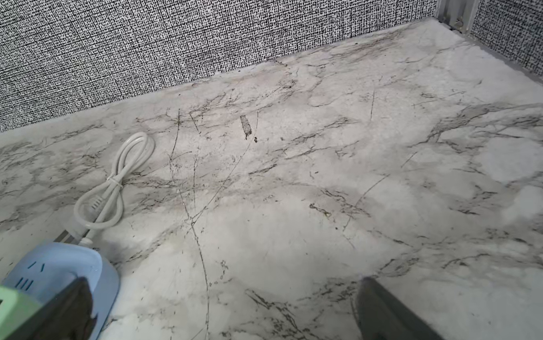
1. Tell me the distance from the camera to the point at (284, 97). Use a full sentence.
Looking through the camera, the point at (284, 97) is about 35.9 centimetres away.
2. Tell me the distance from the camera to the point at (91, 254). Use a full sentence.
Looking through the camera, the point at (91, 254) is about 20.8 centimetres away.
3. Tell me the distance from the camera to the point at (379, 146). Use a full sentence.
Looking through the camera, the point at (379, 146) is about 27.9 centimetres away.
